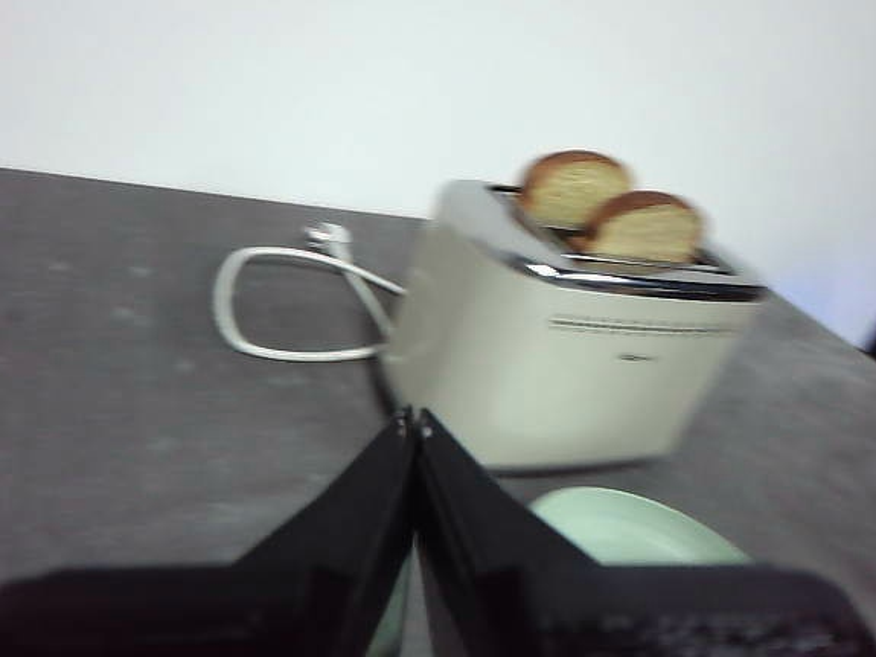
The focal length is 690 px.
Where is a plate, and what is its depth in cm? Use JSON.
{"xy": [631, 525], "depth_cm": 49.1}
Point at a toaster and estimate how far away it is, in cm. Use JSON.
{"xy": [570, 360], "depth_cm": 45.4}
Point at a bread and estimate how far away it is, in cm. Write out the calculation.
Pixel: (646, 224)
Edge pixels: (637, 262), (641, 191)
Size in the image = sqrt((641 - 637)^2 + (262 - 191)^2) = 71 px
True size ≈ 4.9 cm
Distance = focal length * true size / size in the image = 690 * 4.9 / 71 = 47.6 cm
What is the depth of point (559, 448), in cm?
50.7
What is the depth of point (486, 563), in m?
0.08
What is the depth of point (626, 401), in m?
0.50
